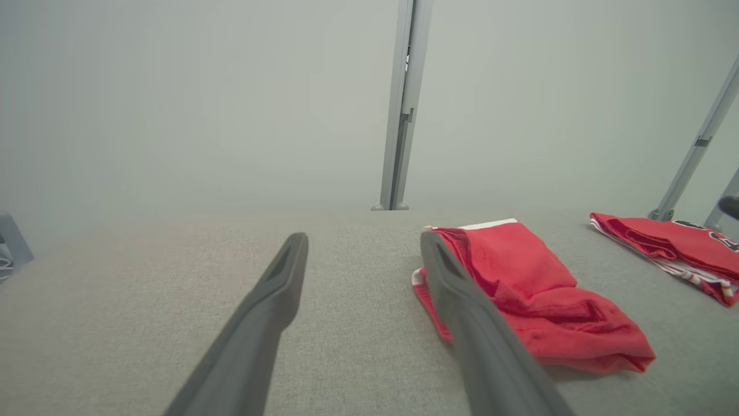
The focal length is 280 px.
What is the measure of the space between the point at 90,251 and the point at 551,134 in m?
1.004

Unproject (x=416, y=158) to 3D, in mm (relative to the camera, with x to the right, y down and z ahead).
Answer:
(124, -167, 766)

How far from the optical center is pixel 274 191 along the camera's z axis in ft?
2.396

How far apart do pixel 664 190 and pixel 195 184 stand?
4.884 ft

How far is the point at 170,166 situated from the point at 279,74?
337mm

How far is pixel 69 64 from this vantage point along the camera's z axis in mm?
527

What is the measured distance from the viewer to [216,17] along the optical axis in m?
0.543

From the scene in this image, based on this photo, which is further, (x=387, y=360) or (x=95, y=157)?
(x=95, y=157)

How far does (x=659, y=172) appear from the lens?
0.909m

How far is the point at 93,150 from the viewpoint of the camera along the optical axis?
60.9cm

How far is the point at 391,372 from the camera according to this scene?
0.207 metres

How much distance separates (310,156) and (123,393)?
595 mm

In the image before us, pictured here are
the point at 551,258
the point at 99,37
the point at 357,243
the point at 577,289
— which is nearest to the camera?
the point at 577,289

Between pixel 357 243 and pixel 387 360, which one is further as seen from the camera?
pixel 357 243

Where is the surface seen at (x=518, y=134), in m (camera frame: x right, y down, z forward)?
(0.409, -0.236, 0.775)

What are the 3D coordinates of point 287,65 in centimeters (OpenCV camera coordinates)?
(-18.0, -33.6, 60.6)

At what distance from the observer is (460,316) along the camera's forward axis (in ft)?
0.235

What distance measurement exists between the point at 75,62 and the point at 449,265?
2.709 ft

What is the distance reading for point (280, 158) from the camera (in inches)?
27.34

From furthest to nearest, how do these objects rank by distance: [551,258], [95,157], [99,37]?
[95,157]
[99,37]
[551,258]

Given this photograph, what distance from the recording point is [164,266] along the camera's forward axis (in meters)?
0.300

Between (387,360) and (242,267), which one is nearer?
(387,360)

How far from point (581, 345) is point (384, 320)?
144 millimetres
